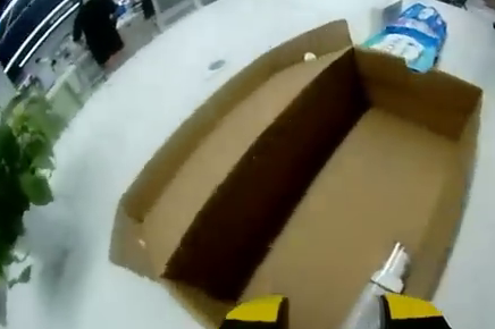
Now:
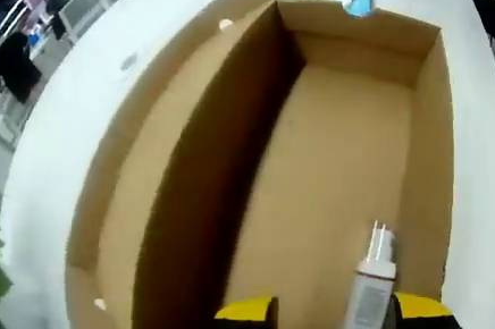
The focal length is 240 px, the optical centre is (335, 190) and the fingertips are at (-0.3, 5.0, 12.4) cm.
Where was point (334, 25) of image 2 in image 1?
[397, 77]
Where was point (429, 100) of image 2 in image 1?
[464, 153]
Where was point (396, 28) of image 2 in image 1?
[449, 88]
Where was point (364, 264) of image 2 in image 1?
[378, 275]
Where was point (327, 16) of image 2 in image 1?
[392, 69]
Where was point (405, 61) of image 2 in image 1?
[453, 116]
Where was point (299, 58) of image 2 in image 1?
[366, 99]
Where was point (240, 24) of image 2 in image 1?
[320, 60]
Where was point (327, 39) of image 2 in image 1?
[391, 87]
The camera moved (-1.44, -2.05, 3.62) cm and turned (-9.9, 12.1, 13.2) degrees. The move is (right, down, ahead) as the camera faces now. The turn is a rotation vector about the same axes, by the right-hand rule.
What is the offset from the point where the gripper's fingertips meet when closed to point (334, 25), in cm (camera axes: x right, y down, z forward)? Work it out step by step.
Same point in image 1: (397, 77)
Lens distortion: too large to triangulate
Depth ≈ 18.4 cm
Right of the camera ≈ -0.1 cm
Down from the camera ≈ -15.3 cm
Offset = (right, down, depth) − fingertips = (-0.1, -15.3, 18.4) − (-0.3, 5.0, 12.4) = (0.2, -20.3, 6.0) cm
Between the fingers? no
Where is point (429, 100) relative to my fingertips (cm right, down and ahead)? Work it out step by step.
Same point in image 1: (464, 153)
Lens distortion: too large to triangulate
Depth ≈ 17.5 cm
Right of the camera ≈ 7.7 cm
Down from the camera ≈ -7.4 cm
Offset = (right, down, depth) − fingertips = (7.7, -7.4, 17.5) − (-0.3, 5.0, 12.4) = (8.0, -12.4, 5.1) cm
Between the fingers? no
